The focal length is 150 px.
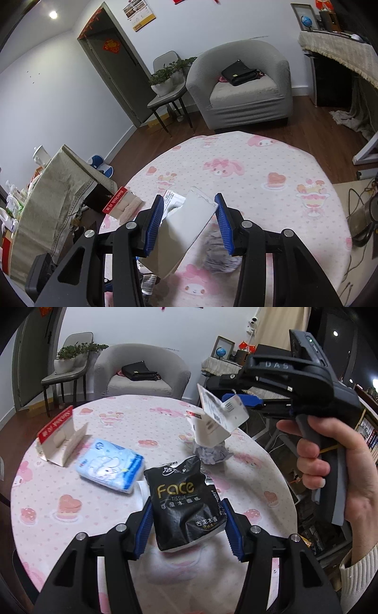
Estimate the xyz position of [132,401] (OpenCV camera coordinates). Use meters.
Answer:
(-0.133, -0.149, 0.308)

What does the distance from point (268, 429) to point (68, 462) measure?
49.39 inches

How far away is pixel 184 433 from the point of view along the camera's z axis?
265 mm

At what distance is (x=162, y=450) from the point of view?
214 mm

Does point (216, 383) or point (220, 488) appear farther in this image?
point (220, 488)

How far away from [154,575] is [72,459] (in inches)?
6.72

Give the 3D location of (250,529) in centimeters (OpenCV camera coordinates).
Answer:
(3.6, 3.8, 7.1)

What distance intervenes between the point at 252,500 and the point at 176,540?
14.5 cm

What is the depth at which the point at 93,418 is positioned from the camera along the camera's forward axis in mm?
222

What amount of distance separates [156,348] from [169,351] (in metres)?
0.148

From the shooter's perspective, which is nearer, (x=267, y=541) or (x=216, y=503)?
(x=267, y=541)

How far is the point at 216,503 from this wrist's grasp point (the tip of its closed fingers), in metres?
0.034

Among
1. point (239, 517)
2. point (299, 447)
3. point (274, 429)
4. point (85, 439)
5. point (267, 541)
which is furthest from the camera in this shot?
point (274, 429)

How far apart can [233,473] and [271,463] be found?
0.422 ft

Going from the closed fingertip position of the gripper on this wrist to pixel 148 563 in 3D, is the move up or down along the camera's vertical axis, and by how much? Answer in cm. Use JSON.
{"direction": "down", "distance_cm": 5.3}

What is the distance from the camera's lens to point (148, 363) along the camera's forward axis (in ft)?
3.605

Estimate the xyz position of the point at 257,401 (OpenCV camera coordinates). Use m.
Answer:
(0.092, -0.083, 0.166)

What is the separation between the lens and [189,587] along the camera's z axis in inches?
3.68

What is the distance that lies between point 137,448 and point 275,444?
3.743 ft

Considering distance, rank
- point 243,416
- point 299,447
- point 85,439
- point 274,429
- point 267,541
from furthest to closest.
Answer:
point 274,429
point 85,439
point 243,416
point 299,447
point 267,541

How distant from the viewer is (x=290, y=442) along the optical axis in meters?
0.866

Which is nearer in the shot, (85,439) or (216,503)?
(216,503)

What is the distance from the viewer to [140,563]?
0.100 meters

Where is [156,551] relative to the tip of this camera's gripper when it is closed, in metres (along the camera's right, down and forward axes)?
(-0.028, 0.045, -0.018)

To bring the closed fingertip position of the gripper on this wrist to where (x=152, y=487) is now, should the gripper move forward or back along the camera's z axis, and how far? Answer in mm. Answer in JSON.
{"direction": "back", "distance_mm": 22}

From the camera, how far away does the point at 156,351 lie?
41.54 inches

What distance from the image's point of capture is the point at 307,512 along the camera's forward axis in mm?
817
